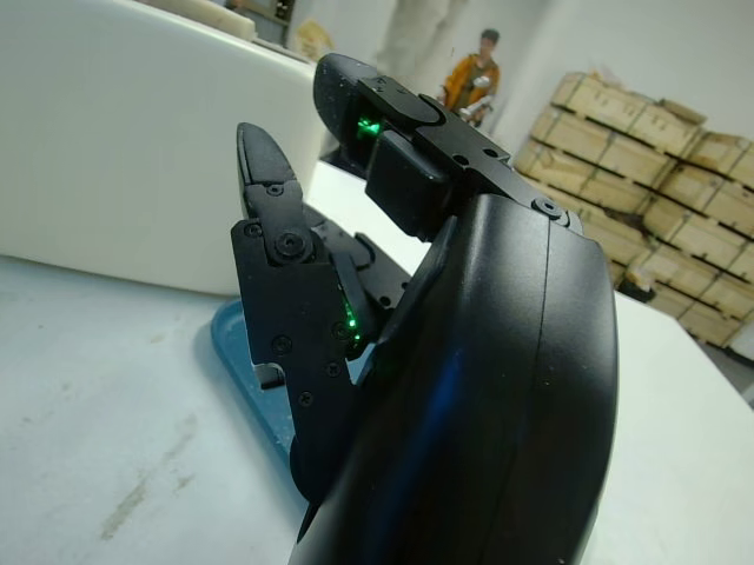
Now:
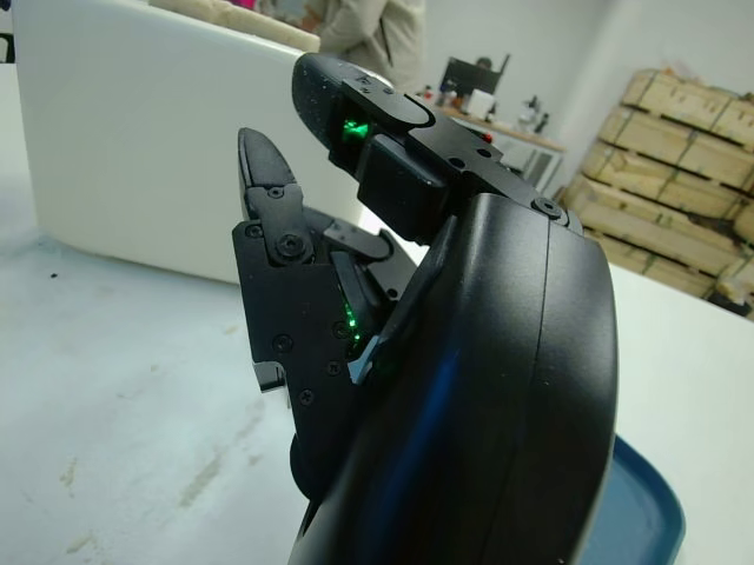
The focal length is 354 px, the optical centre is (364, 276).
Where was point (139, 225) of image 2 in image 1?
[45, 221]
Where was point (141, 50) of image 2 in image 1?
[45, 23]
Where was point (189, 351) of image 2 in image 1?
[107, 364]
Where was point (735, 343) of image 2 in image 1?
[642, 330]
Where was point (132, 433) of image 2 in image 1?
[42, 462]
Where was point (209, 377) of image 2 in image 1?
[131, 392]
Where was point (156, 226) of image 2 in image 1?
[65, 222]
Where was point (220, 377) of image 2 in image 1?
[145, 392]
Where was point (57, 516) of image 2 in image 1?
out of view
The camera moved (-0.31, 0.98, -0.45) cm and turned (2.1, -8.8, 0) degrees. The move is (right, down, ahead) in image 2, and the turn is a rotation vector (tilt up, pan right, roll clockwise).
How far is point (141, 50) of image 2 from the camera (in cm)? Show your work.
In image 1: (45, 23)
Lens distortion: too large to triangulate
Estimated depth ≈ 18.5 cm
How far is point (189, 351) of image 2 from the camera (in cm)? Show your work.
In image 1: (107, 364)
Lens distortion: small
With the camera's turn undone = (107, 364) rotated by (-2.1, 8.8, 0) degrees = (180, 369)
Shift in y = 369 − 351 = 18 px
Pixels from centre = 369 − 276 = 93 px
Depth = (focal length × move down − pixels from centre × move ahead) / shift = (354 × 0.98 − 93 × (-0.45)) / 18 = (346.92 − (-41.85)) / 18 = 388.77 / 18 = 21.6 cm
